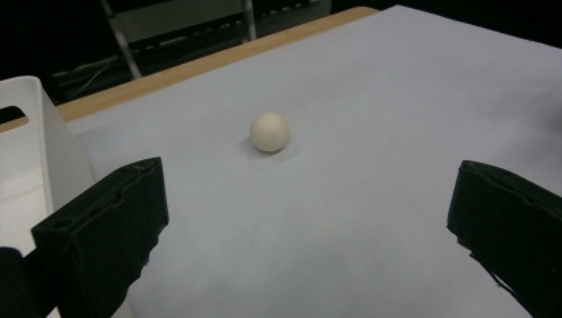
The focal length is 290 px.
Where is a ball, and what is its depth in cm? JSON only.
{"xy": [269, 131], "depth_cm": 27.5}
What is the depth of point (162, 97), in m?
0.383
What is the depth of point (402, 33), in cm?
49.1
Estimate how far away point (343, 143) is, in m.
0.301
